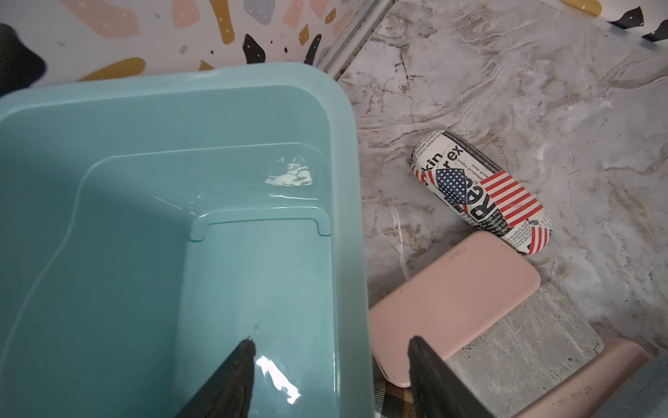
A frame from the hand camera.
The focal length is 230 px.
- Is the teal storage tub @ (182,214) horizontally offset to the right of the gripper? Reply YES or NO.
- NO
- The pink case @ (481,279) stays put; if you carried the teal storage tub @ (182,214) there, would you move it right or left across the image?
- right
- As the frame is displayed, does the pink case @ (481,279) sit down or up from the teal storage tub @ (182,214)?
- down
